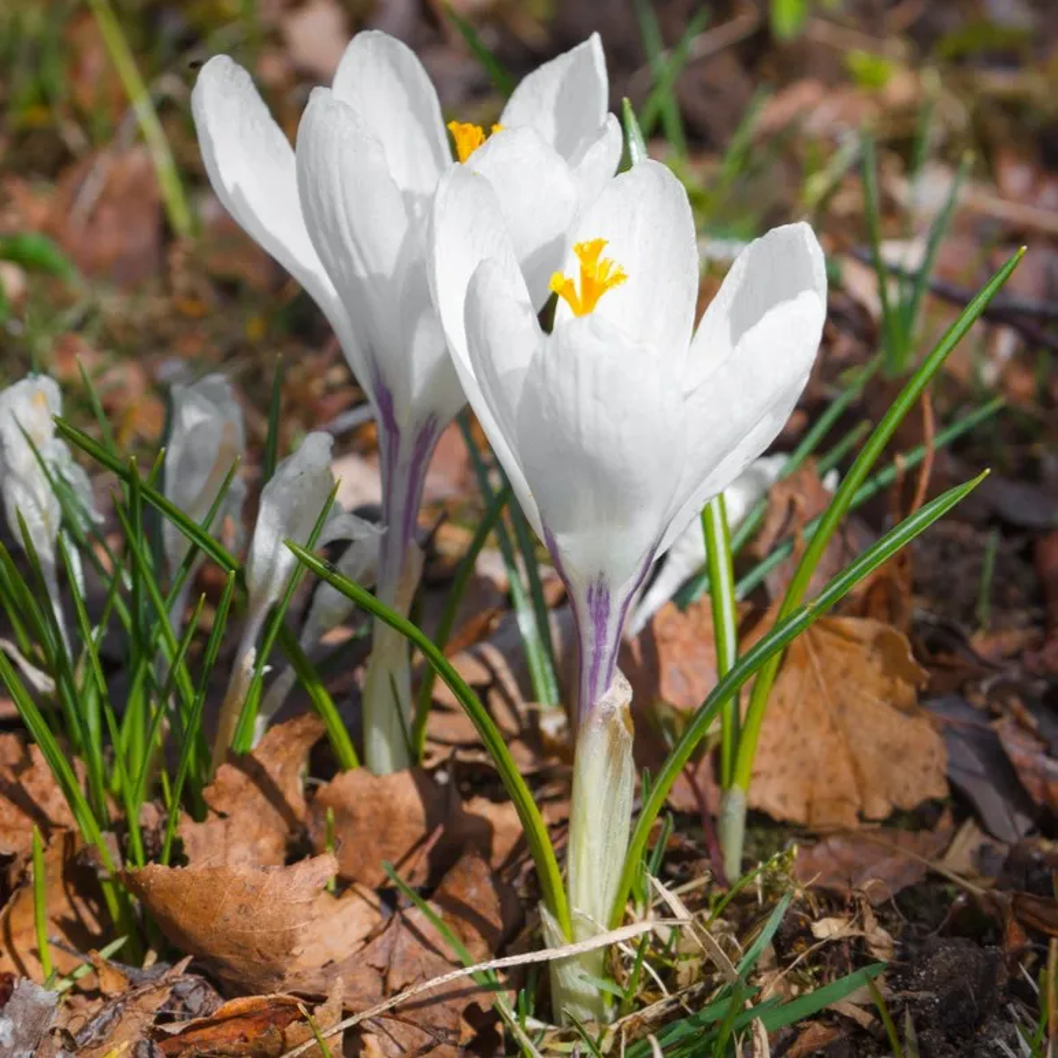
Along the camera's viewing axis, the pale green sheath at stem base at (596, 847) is 27.2 cm out.
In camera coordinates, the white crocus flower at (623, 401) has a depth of 23.3 cm.
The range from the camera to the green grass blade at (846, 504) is 28.5 cm.
